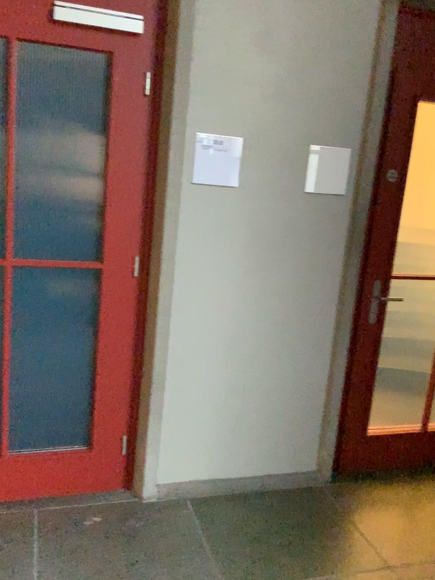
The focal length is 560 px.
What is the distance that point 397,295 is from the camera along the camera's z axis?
9.72ft

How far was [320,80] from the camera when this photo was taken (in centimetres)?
250

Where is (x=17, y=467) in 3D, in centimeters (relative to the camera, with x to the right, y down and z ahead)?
(-89, 80, 256)

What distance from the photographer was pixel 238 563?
7.68ft

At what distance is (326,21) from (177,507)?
2.31 metres

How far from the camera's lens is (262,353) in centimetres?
274

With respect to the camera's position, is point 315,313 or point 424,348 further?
point 424,348

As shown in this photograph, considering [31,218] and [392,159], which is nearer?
[31,218]

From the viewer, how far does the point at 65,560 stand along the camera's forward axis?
2.26m

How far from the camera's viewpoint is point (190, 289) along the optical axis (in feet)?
8.38

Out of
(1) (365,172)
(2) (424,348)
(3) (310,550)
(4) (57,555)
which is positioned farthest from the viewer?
(2) (424,348)

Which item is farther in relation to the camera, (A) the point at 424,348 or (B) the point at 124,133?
(A) the point at 424,348

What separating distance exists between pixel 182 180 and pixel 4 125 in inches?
29.4

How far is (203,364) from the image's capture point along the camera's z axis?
8.73 ft

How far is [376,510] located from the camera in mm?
2776

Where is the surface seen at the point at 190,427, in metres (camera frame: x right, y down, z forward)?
(-0.13, 0.66, 2.72)

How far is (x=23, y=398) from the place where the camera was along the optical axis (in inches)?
99.4

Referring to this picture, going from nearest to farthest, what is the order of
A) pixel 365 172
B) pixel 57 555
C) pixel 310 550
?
pixel 57 555 < pixel 310 550 < pixel 365 172

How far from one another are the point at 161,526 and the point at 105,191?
1487mm

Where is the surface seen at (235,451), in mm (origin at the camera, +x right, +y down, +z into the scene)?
(91, 804, 2830)

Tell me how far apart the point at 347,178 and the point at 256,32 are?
778mm

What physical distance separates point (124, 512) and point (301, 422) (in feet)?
3.17

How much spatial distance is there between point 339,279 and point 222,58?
1.17m
